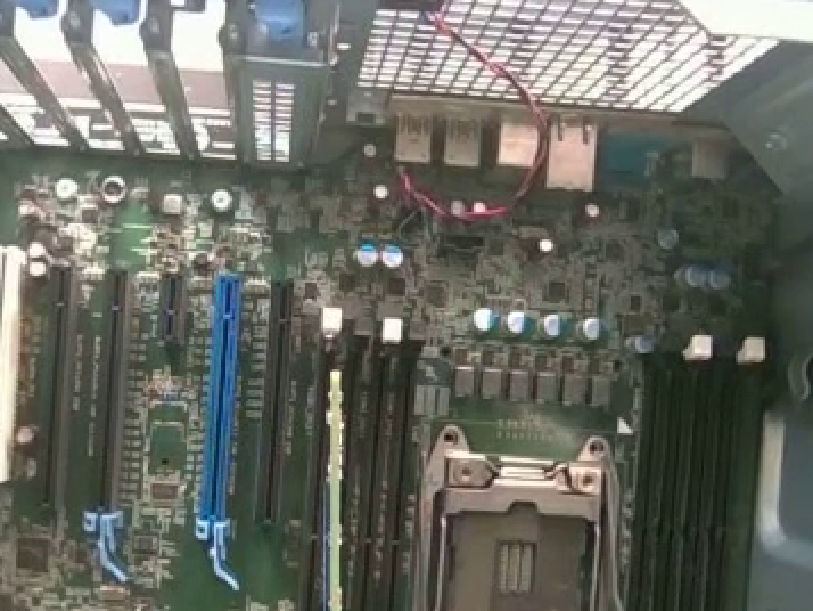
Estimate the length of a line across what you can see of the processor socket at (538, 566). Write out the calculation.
Actual size ≈ 7.5 cm
Opposite edges: (417, 560), (615, 571)
Apparent size = √((615 − 417)² + (571 − 560)²) = 198 px
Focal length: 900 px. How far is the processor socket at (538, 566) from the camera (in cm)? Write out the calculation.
Distance from the camera = focal length × actual size ÷ apparent size = 900 × 7.5 ÷ 198 = 34.1 cm
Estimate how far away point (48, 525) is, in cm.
33.6
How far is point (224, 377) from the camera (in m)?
0.331
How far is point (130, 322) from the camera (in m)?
0.334
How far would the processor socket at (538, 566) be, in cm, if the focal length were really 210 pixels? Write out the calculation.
Distance from the camera = focal length × actual size ÷ apparent size = 210 × 7.5 ÷ 198 = 8.0 cm
